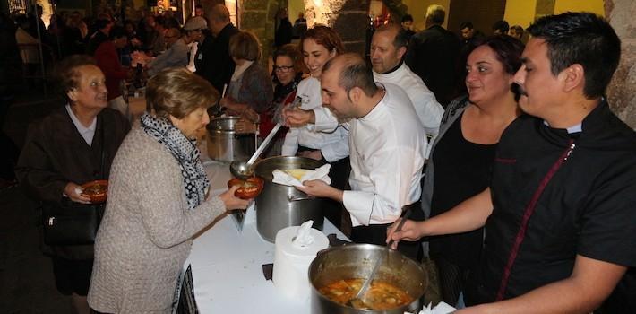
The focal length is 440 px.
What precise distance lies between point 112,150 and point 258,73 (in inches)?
67.7

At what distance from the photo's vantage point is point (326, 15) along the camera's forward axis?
16.7 feet

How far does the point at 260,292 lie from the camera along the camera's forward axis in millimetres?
1688

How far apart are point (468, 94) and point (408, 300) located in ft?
4.40

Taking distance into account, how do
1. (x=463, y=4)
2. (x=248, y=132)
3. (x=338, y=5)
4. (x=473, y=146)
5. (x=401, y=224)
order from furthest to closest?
(x=463, y=4), (x=338, y=5), (x=248, y=132), (x=473, y=146), (x=401, y=224)

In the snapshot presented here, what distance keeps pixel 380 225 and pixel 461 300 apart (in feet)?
1.76

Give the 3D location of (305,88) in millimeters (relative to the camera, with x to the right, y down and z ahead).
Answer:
(-85, -479, 3045)

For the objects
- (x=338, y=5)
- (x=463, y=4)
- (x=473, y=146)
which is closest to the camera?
(x=473, y=146)

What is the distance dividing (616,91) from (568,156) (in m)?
0.80

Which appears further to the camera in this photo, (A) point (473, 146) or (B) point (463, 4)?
(B) point (463, 4)

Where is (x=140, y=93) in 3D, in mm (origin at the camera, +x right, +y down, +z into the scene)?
(-2197, -780, 5379)

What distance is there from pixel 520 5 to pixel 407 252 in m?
9.52

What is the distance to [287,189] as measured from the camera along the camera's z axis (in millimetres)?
1854

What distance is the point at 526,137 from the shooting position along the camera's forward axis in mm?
1466

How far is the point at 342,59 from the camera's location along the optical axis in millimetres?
2000

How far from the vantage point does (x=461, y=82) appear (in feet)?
8.10

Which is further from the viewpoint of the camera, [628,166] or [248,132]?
[248,132]

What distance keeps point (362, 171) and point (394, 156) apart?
255 millimetres

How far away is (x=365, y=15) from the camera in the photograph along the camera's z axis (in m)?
5.31

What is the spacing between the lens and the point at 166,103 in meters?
1.76

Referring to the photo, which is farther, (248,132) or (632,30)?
(248,132)

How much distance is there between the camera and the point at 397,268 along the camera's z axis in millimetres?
1517

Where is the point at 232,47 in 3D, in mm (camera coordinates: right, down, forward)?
(-791, -1006, 4023)
